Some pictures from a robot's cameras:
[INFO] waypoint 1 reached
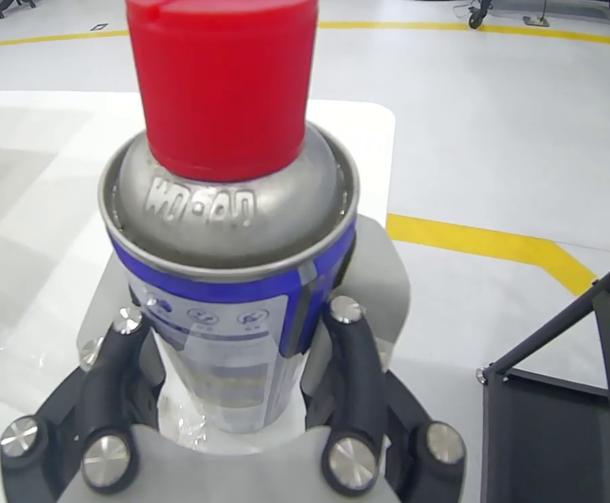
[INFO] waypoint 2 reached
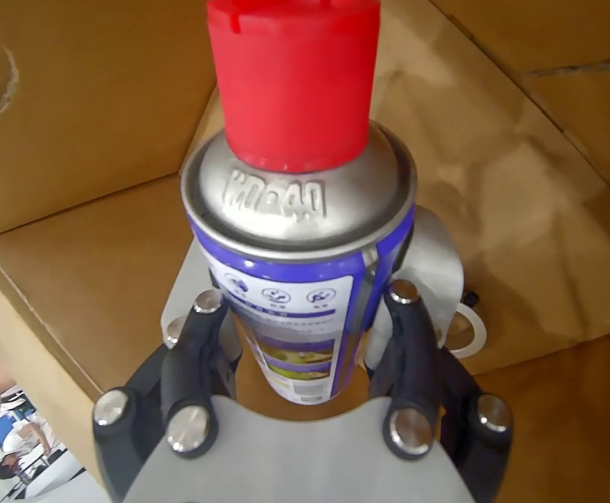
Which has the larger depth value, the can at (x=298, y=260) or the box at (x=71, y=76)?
box
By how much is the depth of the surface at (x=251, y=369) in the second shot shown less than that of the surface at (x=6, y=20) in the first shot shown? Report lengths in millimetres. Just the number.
2381
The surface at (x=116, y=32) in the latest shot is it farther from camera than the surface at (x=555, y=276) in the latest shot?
no
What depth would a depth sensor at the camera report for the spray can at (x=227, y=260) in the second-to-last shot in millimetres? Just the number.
61
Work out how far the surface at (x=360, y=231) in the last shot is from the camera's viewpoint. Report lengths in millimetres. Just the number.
62
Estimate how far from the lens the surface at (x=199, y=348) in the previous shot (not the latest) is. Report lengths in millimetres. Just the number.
82
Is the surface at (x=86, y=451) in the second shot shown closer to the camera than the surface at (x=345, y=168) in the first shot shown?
no
